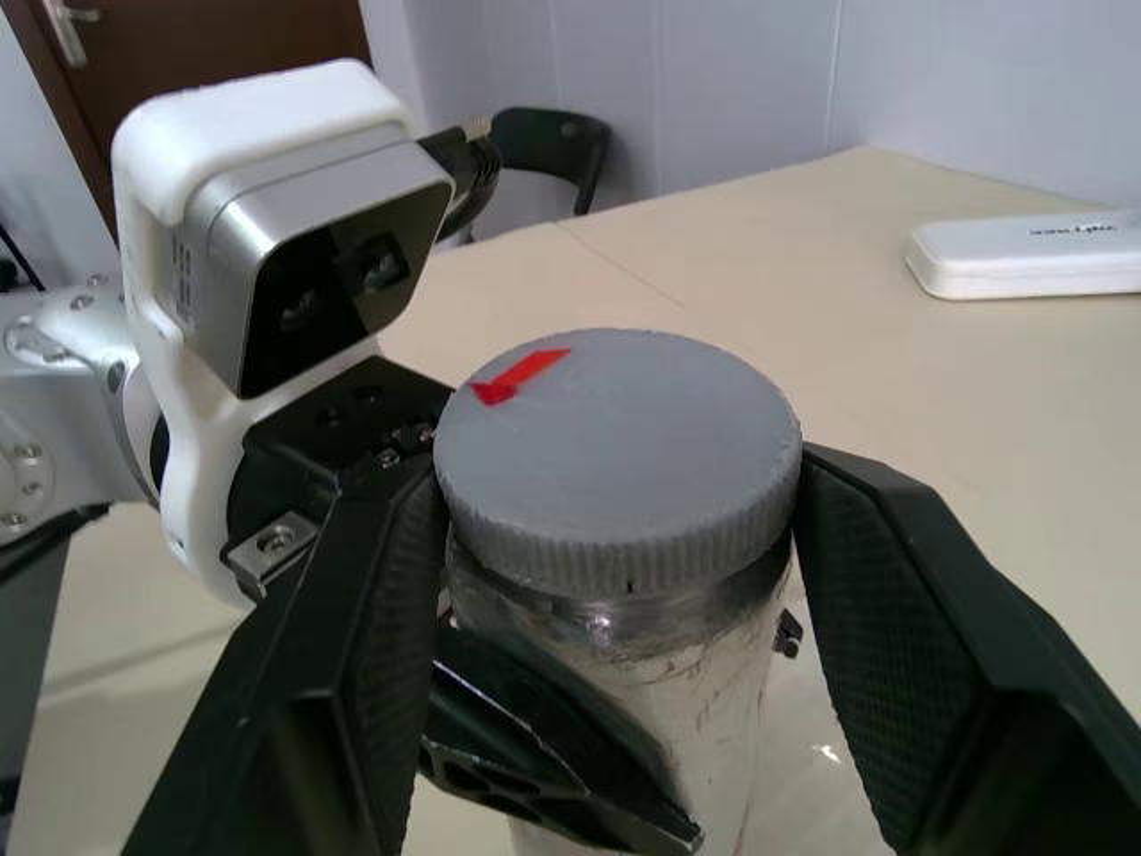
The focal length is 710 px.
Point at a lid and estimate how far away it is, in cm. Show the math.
Position in the image: (615, 462)
Edge pixels: (435, 464), (799, 464)
Apparent size = 799 − 435 = 364 px
Physical size ≈ 4.6 cm
Depth = focal length × physical size / apparent size = 710 × 4.6 / 364 = 9.0 cm
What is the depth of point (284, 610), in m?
0.07
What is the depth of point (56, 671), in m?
0.29
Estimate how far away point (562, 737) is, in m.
0.09
